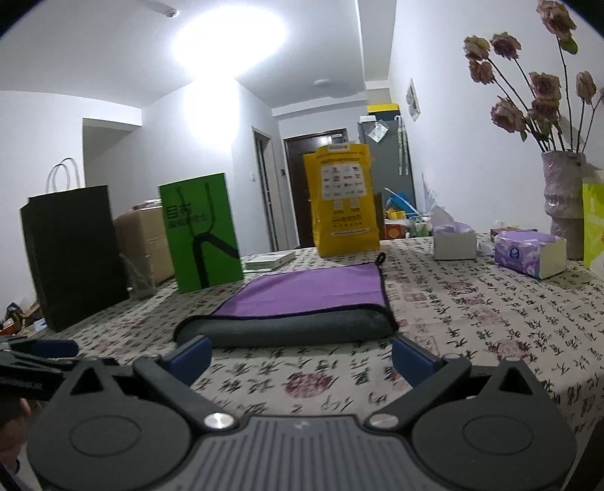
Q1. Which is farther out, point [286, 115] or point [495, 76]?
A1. point [286, 115]

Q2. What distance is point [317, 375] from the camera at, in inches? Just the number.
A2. 10.5

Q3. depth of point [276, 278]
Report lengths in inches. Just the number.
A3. 24.4

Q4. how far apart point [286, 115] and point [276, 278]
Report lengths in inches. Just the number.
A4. 195.0

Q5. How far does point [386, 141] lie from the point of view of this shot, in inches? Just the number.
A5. 118.9

